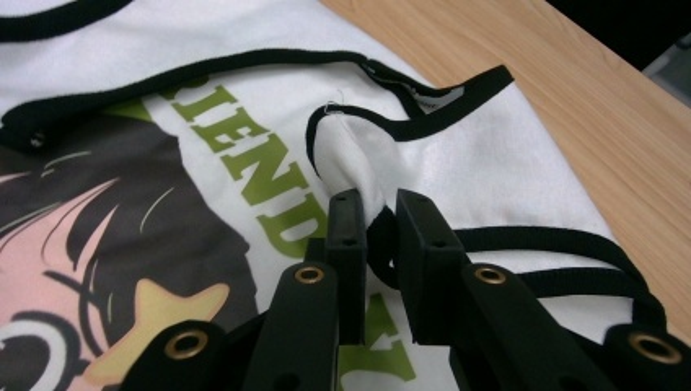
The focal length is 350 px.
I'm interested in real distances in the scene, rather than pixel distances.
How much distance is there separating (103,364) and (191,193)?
0.056 metres

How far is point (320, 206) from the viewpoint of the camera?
13.4cm

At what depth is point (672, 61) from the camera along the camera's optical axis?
124.6 cm

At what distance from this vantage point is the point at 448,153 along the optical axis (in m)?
0.130

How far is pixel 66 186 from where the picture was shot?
0.114 meters

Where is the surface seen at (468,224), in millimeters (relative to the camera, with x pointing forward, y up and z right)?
(118, -9, 42)

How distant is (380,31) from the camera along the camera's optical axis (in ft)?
0.695

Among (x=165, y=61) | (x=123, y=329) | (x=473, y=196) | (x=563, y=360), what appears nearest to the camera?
(x=563, y=360)

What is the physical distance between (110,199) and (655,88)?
362 mm

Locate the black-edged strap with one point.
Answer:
[367, 175]

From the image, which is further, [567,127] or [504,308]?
[567,127]

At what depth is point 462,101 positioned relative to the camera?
0.510ft

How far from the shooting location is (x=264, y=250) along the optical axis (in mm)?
120

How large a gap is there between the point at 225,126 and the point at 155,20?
0.064 meters

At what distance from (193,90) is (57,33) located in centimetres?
5.2

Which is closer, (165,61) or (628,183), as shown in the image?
(165,61)

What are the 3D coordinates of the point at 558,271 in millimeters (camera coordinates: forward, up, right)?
(127, -27, 78)

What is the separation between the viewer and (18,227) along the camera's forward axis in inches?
4.09
